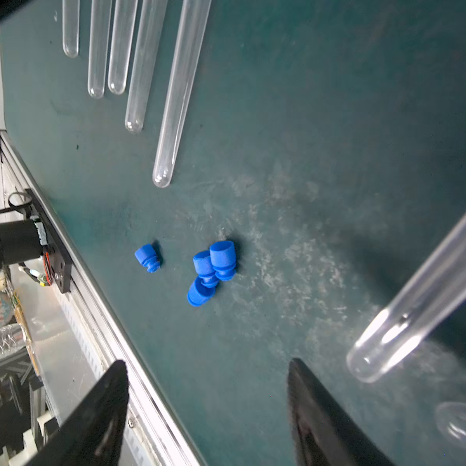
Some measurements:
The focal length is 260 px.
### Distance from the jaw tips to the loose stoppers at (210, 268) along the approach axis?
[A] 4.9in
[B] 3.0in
B

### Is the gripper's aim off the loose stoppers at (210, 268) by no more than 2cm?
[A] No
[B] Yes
B

